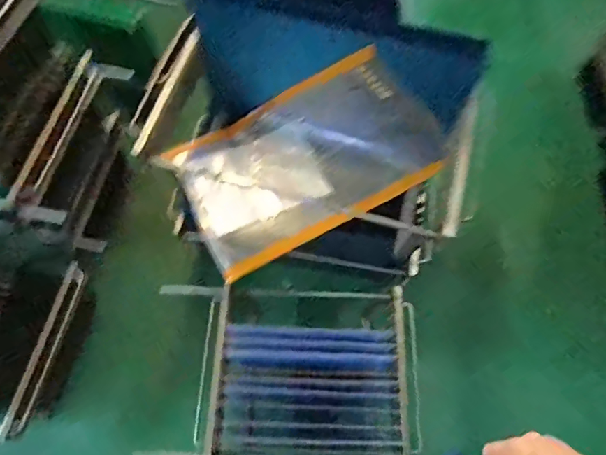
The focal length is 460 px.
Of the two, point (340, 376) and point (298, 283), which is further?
point (298, 283)

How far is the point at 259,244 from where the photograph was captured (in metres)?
1.10

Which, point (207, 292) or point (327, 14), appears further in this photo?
point (207, 292)

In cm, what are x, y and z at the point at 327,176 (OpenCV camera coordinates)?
(5.9, -12.6, 112.4)

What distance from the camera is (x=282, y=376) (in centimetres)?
107.0

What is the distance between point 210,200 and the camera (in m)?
1.08

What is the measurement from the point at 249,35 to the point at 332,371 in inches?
32.73

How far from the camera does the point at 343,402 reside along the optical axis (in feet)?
3.47

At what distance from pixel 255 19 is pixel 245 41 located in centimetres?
5.6

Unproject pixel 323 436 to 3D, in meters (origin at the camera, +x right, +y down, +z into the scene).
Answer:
(0.046, 0.479, 1.047)

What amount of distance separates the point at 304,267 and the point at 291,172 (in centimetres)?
25.1

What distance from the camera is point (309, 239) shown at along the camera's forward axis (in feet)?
3.73

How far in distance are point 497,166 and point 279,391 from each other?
2.267ft

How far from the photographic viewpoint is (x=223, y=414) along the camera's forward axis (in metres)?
1.04

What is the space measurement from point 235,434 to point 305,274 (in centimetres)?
41.2

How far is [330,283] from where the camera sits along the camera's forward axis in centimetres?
119.8

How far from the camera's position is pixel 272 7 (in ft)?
3.51

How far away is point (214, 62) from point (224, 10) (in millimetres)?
124

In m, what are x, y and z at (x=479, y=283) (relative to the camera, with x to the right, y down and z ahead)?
(0.431, 0.138, 1.130)

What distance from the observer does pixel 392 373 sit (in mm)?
1069

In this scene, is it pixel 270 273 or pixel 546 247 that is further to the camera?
pixel 270 273
